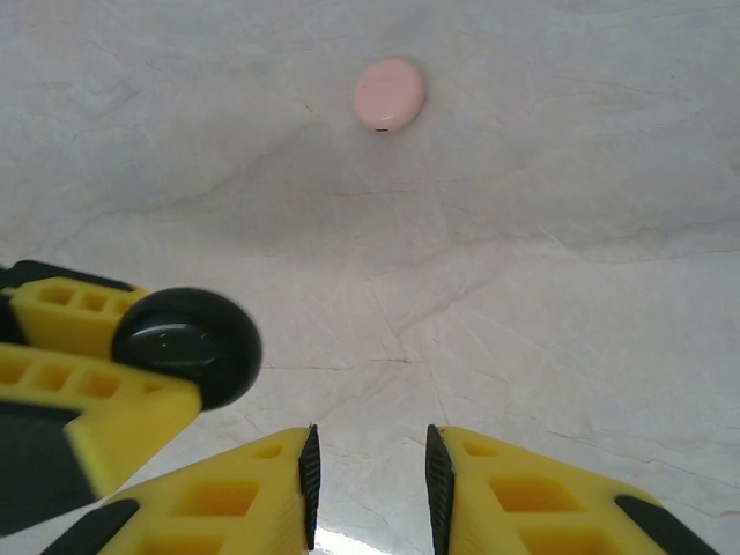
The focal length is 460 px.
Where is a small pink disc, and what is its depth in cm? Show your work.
Position in the image: (389, 93)
Edges: (389, 59), (389, 131)
Size in pixels = 131 − 59 = 72 px
True size ≈ 4.9 cm
Distance from the camera = focal length × true size ÷ size in pixels = 460 × 4.9 ÷ 72 = 31.3 cm
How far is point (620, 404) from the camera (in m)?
0.236
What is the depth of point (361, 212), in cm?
31.2
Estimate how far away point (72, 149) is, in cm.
43.9
